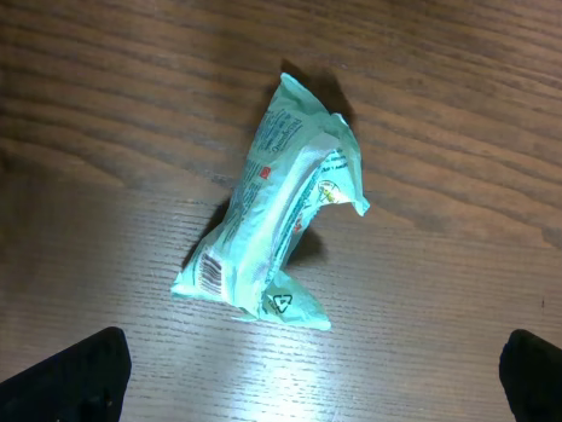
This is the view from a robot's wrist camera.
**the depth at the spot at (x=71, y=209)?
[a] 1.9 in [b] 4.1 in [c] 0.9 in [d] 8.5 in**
[d] 8.5 in

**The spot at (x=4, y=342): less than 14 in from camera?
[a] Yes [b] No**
[a] Yes

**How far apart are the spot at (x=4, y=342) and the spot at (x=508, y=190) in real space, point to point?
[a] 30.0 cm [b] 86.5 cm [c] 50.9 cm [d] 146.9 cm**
[a] 30.0 cm

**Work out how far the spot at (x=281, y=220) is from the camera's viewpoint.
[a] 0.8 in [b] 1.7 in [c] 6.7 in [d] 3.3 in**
[c] 6.7 in

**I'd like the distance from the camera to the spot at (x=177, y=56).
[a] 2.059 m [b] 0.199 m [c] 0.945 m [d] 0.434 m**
[b] 0.199 m

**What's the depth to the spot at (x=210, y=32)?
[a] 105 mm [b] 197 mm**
[b] 197 mm

